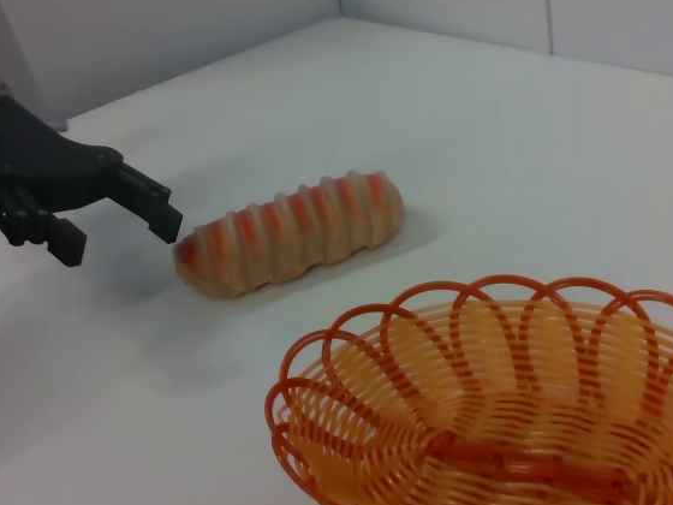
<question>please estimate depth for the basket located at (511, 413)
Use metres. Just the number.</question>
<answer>0.321</answer>
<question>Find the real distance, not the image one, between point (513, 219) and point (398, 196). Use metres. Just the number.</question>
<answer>0.075</answer>
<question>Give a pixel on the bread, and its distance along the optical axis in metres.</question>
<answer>(292, 232), 0.450 m</answer>
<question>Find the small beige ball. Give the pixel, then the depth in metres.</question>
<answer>Not in the image</answer>
